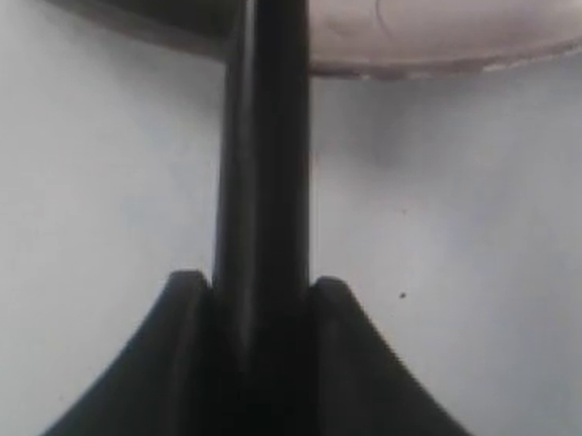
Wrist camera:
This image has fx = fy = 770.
**How far off is the spot at pixel (187, 129) from whoever took this picture? Roughly is fine.**
The depth of the spot at pixel (187, 129) is 16 cm.

**Quick one: depth of the spot at pixel (347, 414)? Roughly is fine.**
Seen from the camera, the spot at pixel (347, 414) lies at a depth of 8 cm.

**How much distance lies between the spot at pixel (149, 234) and the spot at pixel (347, 414), point to point? Roughly is fine.**
distance from the spot at pixel (149, 234) to the spot at pixel (347, 414) is roughly 9 cm

